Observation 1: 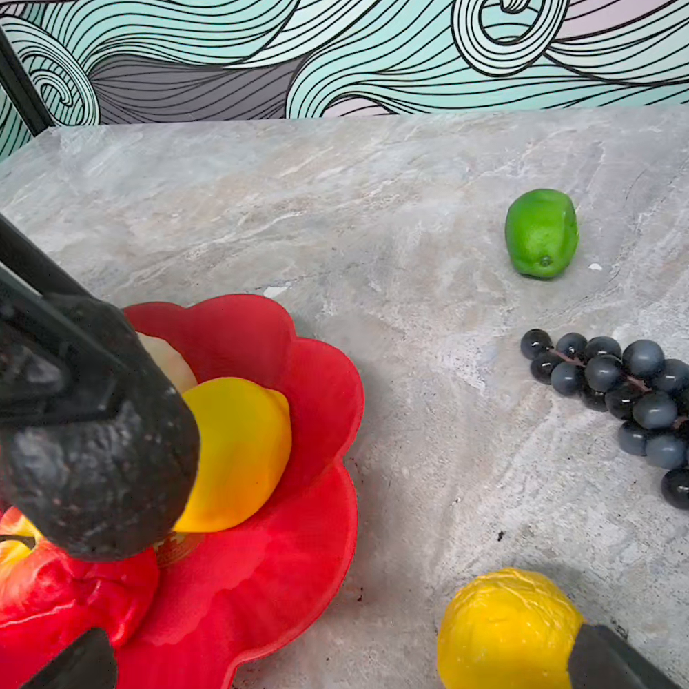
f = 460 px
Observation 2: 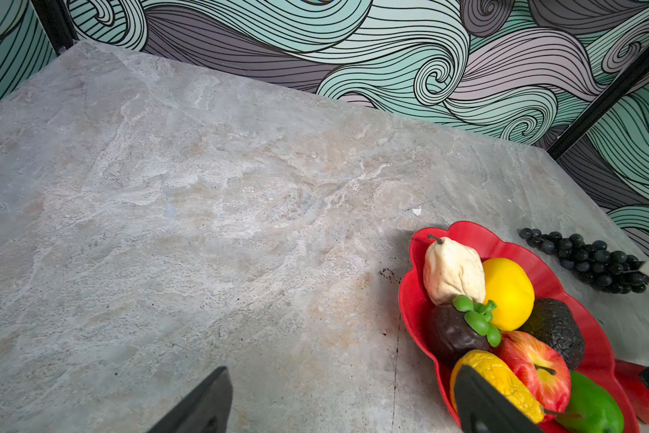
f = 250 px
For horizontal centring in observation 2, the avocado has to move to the left.
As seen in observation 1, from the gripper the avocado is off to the left.
